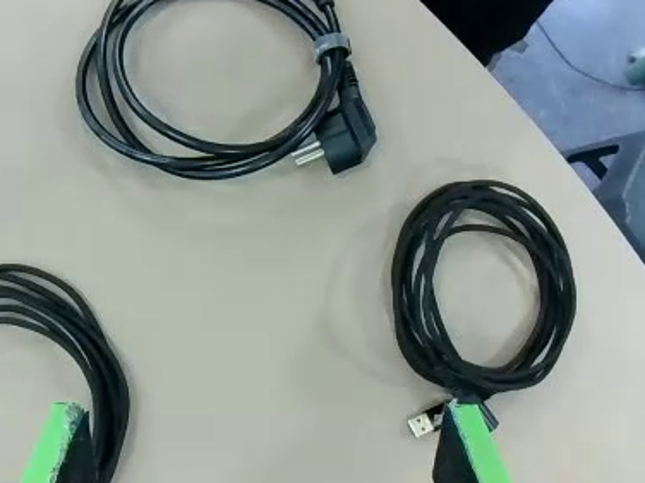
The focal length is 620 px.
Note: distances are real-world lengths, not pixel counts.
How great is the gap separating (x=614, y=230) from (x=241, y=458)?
312 millimetres

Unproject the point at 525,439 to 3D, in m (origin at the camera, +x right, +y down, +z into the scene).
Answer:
(0.139, 0.130, 0.390)

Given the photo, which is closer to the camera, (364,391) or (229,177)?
(229,177)

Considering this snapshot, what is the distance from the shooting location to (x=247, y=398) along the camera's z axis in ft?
1.145

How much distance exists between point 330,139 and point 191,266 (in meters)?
0.108

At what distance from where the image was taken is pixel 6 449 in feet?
1.013

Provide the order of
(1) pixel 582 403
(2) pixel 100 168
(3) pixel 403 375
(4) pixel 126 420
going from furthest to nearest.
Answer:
(1) pixel 582 403 > (3) pixel 403 375 > (2) pixel 100 168 > (4) pixel 126 420

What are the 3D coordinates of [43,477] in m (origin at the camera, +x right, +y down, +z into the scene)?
(-0.055, 0.047, 0.109)

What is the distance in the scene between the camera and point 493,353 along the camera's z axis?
0.393 meters

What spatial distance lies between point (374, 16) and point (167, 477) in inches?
12.86

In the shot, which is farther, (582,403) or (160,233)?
(582,403)

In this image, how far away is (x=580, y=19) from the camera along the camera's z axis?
5.300ft

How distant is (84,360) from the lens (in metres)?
0.318

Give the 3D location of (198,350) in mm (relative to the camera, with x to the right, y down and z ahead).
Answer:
(-70, 62, 346)

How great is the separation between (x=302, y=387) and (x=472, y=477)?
9.66 inches

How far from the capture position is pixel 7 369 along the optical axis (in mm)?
317

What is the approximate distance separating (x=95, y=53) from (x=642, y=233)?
0.971 metres

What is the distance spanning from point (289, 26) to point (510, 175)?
0.180m

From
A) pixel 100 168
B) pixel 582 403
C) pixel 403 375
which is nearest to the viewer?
pixel 100 168

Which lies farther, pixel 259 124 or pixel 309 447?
pixel 259 124

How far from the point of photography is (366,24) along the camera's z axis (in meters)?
0.408

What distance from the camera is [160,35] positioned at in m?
0.371

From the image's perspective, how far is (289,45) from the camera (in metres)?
0.391
